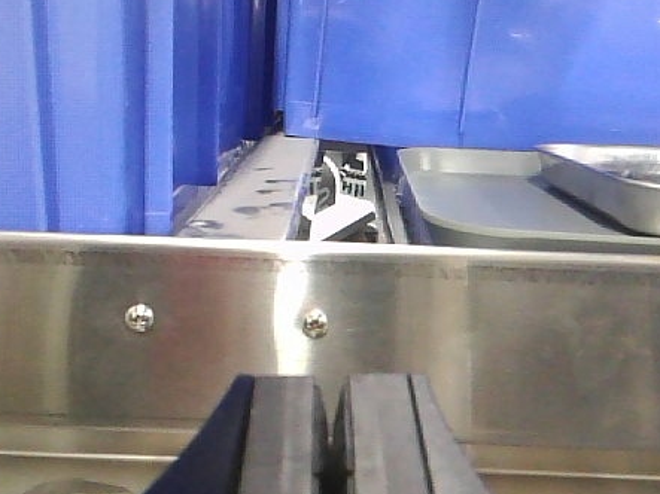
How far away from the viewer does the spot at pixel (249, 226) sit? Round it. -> 25 cm
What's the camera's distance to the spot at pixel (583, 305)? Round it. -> 24 cm
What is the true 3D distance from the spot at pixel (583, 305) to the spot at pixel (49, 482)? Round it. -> 19 cm
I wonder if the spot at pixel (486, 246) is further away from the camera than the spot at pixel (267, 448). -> yes
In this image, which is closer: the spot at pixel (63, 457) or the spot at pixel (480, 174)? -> the spot at pixel (63, 457)
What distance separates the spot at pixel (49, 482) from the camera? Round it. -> 26 cm
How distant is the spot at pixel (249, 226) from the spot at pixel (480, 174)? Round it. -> 26 cm
